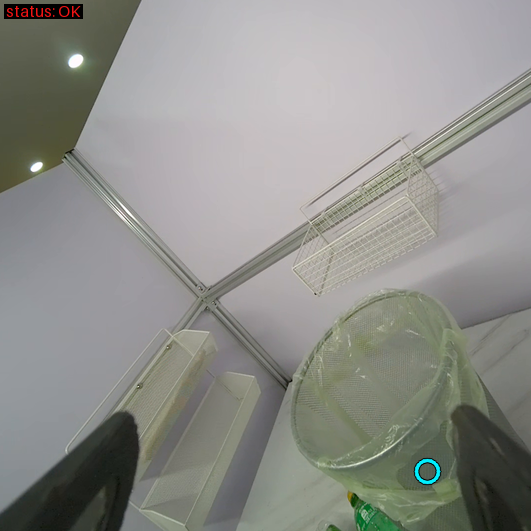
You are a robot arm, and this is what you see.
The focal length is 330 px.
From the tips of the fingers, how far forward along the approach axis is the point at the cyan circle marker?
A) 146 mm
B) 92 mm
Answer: A
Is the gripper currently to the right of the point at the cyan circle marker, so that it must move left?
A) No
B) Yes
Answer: A
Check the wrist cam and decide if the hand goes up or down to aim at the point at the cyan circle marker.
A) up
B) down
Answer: B
